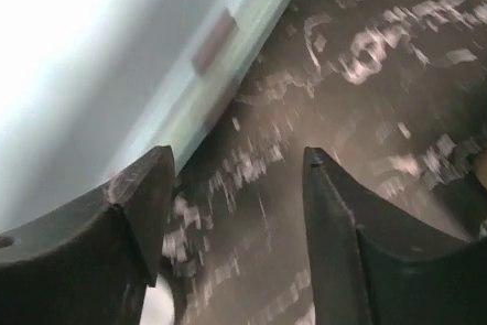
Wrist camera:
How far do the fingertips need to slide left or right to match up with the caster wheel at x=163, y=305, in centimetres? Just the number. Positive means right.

-5.5

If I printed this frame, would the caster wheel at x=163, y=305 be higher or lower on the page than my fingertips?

lower

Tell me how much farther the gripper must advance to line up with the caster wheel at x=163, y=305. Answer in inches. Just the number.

0.6

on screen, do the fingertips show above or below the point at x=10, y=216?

above

